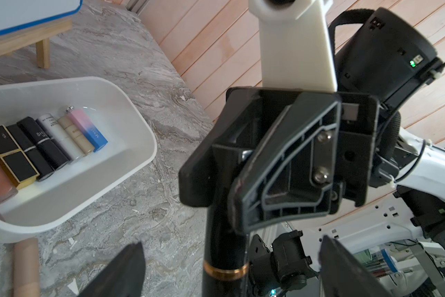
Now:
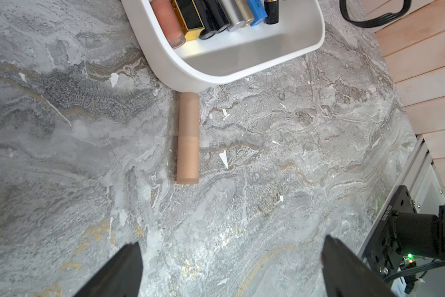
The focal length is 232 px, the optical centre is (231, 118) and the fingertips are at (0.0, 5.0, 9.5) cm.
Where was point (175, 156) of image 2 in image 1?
out of view
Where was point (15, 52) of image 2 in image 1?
out of view
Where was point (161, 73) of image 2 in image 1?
out of view
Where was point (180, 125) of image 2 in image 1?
[16, 276]
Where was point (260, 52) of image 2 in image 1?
[103, 175]
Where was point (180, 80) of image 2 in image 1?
[7, 237]
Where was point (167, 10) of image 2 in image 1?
out of view
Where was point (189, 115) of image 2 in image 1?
[26, 262]
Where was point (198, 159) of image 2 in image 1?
out of view
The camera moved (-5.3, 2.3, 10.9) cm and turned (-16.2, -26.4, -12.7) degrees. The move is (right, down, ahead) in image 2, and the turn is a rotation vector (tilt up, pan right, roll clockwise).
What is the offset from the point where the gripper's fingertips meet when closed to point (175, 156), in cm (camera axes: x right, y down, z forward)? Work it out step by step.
Match in image 1: out of view, so can't triangulate
Estimated depth ≈ 22.1 cm
Right of the camera ≈ -5.4 cm
Down from the camera ≈ 3.4 cm
From the fingertips = (right, down, depth) - fingertips = (-5.4, 3.4, 22.1) - (0.0, 5.0, 9.5) = (-5.4, -1.6, 12.6) cm
Between the fingers? no
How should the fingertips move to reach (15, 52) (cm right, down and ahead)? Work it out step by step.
Match in image 1: out of view, so can't triangulate
Estimated depth ≈ 17.1 cm
Right of the camera ≈ -15.9 cm
Down from the camera ≈ -4.6 cm
From the fingertips = (right, down, depth) - fingertips = (-15.9, -4.6, 17.1) - (0.0, 5.0, 9.5) = (-15.9, -9.6, 7.6) cm
Between the fingers? no
